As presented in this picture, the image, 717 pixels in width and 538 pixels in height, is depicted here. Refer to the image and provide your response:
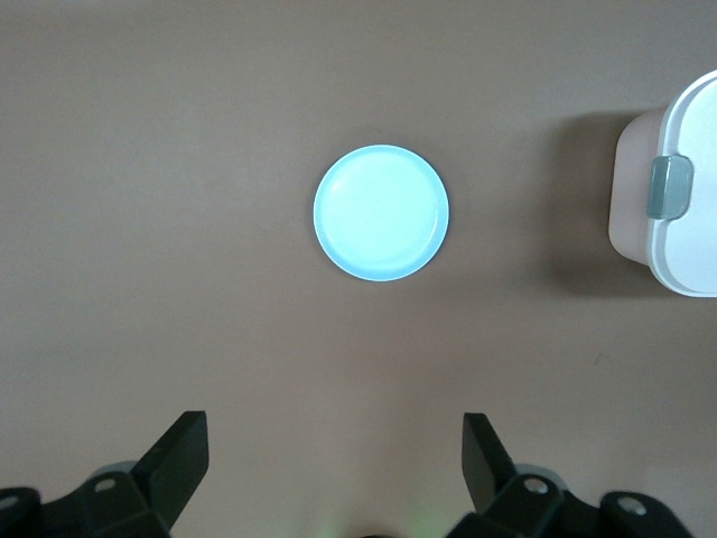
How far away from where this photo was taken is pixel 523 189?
1.984 feet

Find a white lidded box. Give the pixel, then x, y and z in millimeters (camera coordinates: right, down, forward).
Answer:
(682,202), at (335, -75, 449)

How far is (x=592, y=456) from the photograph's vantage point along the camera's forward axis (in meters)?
0.681

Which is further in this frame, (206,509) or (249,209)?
(206,509)

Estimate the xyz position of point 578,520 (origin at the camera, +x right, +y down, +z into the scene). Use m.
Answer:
(0.050, 0.057, 0.100)

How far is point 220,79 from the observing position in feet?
1.916

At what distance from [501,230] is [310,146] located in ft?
0.959

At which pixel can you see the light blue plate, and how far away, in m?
[381,211], 0.609 m

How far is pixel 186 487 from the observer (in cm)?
13.2

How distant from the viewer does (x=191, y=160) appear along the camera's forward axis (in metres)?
0.605

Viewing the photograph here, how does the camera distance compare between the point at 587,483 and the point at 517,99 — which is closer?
the point at 517,99

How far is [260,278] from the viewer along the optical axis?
63.6 centimetres

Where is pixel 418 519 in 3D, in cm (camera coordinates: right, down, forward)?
(9.3, 40.3, 70.8)

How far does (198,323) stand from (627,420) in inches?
26.62

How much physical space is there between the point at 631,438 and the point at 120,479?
0.772 metres

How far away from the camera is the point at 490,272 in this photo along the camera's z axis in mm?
628

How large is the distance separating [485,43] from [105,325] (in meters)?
0.678

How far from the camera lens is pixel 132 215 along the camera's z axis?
622 mm

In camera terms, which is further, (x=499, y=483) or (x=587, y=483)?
(x=587, y=483)
